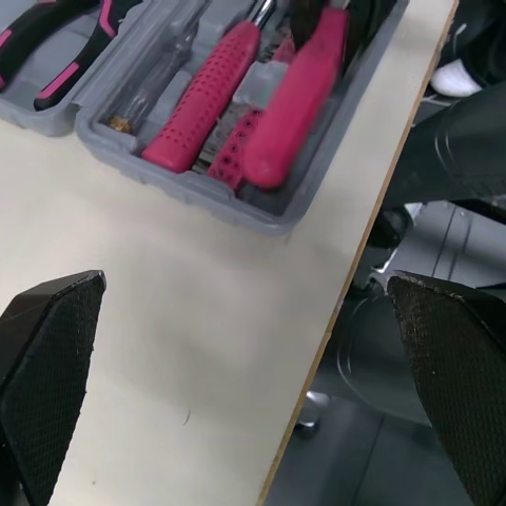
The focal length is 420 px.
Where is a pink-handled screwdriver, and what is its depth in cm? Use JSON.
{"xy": [173, 150], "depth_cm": 19.7}
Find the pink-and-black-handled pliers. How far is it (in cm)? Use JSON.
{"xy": [46, 16], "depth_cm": 23.3}
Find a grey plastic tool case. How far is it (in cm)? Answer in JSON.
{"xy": [155, 23], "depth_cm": 22.6}
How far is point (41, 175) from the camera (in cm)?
21.1
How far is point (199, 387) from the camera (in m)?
0.18
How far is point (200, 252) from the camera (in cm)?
19.7
